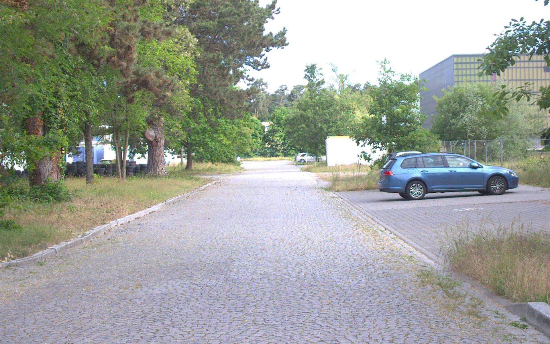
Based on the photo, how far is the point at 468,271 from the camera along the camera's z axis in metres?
12.1

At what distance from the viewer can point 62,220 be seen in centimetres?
2094

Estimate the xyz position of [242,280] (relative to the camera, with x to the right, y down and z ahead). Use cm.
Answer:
(-36, 130, 1151)

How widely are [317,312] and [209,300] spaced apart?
144 centimetres

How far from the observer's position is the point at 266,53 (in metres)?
51.7

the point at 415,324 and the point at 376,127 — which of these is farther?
the point at 376,127

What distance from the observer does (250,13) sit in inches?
1812

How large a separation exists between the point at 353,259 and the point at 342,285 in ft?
9.81

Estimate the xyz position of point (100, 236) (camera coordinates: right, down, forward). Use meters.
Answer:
(-3.48, 1.36, 19.80)

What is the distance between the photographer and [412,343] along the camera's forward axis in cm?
778

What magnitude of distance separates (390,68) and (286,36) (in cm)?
1401

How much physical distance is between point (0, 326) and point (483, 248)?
245 inches

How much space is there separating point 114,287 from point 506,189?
72.9ft

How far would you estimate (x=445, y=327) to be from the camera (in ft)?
27.8

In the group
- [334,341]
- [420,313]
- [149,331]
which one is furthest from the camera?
[420,313]

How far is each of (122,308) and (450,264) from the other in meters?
5.36

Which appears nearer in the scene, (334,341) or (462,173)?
(334,341)

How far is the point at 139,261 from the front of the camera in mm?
14382

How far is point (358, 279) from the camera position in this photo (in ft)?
38.2

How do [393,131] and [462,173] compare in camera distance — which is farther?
[393,131]

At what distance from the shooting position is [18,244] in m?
16.0

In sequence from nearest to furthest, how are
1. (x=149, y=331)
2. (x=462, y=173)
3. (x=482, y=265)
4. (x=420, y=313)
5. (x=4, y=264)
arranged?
(x=149, y=331)
(x=420, y=313)
(x=482, y=265)
(x=4, y=264)
(x=462, y=173)

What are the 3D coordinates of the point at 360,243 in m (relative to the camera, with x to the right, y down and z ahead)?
(1.48, 1.26, 16.63)
